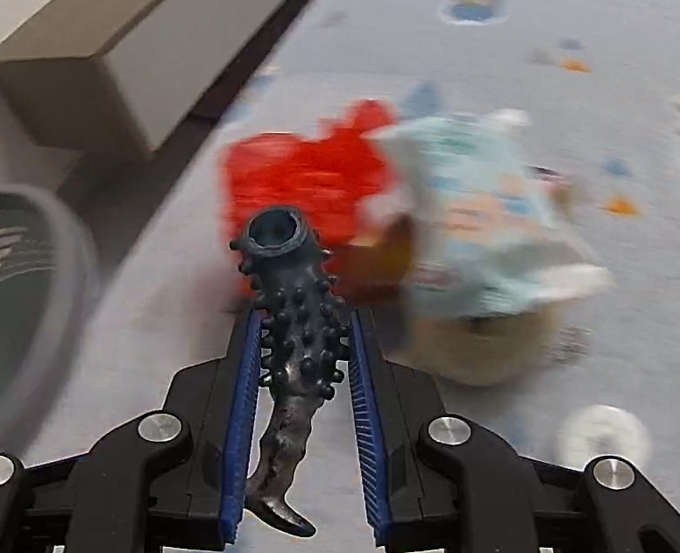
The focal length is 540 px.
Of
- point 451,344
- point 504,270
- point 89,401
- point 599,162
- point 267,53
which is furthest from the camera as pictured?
point 267,53

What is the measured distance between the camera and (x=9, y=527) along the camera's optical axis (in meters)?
0.057

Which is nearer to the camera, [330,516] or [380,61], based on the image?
[330,516]

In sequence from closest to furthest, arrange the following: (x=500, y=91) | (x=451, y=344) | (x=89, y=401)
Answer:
(x=451, y=344)
(x=89, y=401)
(x=500, y=91)

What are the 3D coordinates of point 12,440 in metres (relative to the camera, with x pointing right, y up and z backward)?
(-0.171, -0.094, -0.241)

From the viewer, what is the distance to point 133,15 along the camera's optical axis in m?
0.669

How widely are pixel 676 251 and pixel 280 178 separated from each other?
21.3 cm

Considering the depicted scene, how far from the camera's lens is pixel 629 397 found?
21.8 centimetres

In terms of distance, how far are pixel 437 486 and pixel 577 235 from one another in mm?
232

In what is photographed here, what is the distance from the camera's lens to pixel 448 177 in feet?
0.678

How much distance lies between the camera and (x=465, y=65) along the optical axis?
0.369 m

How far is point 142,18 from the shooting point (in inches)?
26.60

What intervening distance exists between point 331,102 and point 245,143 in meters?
0.150

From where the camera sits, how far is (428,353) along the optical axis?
0.223 meters

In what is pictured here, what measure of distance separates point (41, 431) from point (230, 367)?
224 mm

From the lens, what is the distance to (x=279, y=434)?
0.110 meters

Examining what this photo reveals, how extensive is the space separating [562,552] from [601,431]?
0.500ft

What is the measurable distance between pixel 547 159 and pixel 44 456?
333mm

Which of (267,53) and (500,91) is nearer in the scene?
(500,91)

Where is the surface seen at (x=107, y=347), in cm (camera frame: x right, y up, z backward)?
(-13.0, -4.3, -28.4)

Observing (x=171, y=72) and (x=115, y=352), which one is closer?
(x=115, y=352)

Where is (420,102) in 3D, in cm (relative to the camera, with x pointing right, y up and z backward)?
(5.6, 11.7, -35.3)

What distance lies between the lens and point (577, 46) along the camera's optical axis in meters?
0.360
